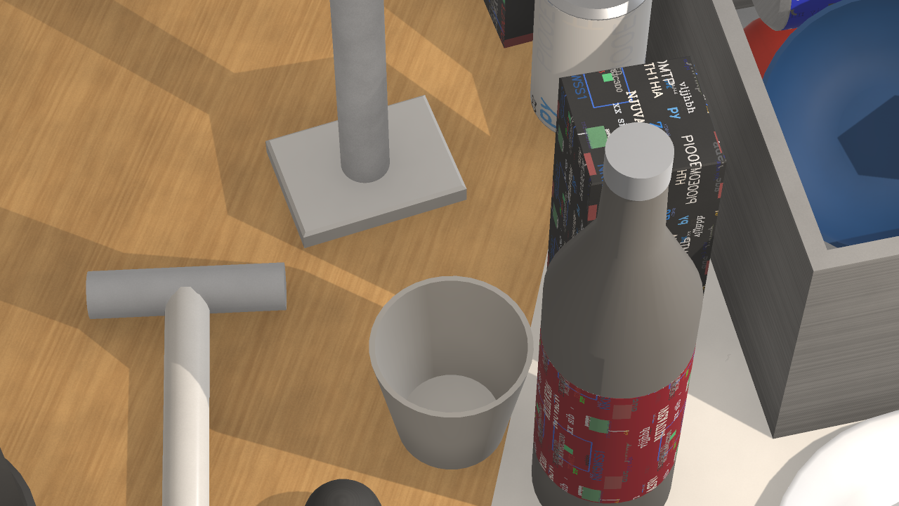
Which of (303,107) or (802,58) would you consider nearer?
(802,58)

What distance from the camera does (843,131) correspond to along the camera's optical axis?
129.6 cm

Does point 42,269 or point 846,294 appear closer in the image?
point 846,294

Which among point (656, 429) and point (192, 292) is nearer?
point (656, 429)

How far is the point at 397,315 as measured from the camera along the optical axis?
48.72 inches

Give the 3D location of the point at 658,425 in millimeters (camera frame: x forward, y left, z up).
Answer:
(1152, -103, -85)

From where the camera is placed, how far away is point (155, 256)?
134.1cm

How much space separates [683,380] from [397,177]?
0.281m

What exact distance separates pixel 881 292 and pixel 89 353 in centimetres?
44.1

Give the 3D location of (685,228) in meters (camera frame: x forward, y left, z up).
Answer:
(1.189, -0.120, 0.012)

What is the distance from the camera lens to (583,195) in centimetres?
116.2

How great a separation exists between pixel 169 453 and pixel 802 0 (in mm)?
427

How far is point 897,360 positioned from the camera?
4.040 ft

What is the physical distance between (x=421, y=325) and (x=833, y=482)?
235 mm

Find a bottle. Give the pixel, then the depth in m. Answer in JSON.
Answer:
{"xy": [617, 340], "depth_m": 1.081}

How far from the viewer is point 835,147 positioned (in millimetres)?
1296

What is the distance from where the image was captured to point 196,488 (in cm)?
123.4

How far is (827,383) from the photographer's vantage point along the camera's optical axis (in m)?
1.235
